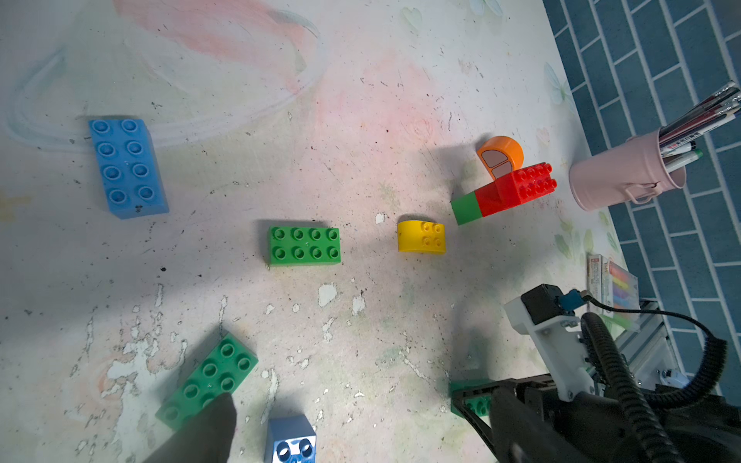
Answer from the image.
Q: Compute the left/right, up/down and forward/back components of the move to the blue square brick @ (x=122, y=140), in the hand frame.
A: I'd say 17.4 cm to the left, 6.8 cm up and 13.9 cm forward.
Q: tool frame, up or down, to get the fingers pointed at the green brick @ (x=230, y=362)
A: To aim directly at the green brick @ (x=230, y=362), the end effector must shift, in its own frame, down.
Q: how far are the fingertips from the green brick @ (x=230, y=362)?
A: approx 14.5 cm
